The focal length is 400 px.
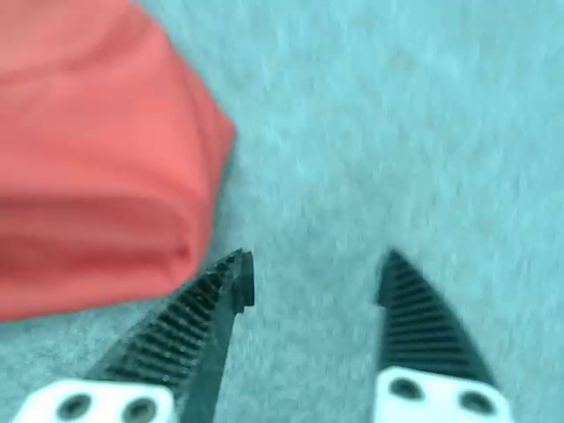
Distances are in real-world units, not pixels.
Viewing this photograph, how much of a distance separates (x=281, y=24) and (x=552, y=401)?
0.363m

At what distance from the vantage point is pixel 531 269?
33.0cm

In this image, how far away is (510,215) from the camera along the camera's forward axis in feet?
1.072

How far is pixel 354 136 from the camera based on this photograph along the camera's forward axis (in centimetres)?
27.6

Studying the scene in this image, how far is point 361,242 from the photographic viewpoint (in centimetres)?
26.9

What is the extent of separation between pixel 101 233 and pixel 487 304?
0.278 metres

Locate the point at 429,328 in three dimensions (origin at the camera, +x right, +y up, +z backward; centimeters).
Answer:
(3.6, -2.8, -9.4)

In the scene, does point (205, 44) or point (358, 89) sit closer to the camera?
point (205, 44)

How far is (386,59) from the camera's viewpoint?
0.964 ft

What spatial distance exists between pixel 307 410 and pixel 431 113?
0.743 feet

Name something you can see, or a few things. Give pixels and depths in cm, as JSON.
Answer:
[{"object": "red shirt", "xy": [88, 185], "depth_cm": 19.4}]

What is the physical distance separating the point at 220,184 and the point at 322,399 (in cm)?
14.5

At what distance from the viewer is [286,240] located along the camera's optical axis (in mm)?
248

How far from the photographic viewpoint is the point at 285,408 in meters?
0.237

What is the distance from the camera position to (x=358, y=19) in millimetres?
288

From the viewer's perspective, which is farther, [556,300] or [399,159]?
[556,300]

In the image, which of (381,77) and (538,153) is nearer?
(381,77)

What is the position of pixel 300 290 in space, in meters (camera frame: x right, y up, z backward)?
(0.014, -0.052, -0.248)
